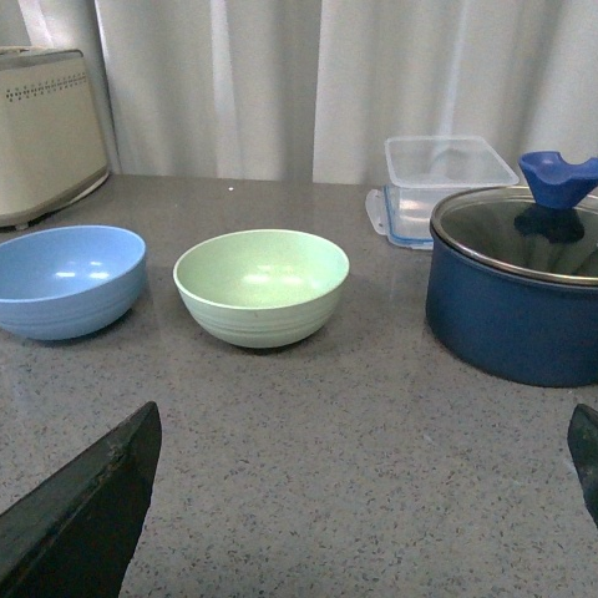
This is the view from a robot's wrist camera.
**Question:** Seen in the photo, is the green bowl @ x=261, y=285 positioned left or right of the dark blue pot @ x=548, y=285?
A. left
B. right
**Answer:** A

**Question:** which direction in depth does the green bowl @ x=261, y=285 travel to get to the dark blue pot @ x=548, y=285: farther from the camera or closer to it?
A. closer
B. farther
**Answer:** A

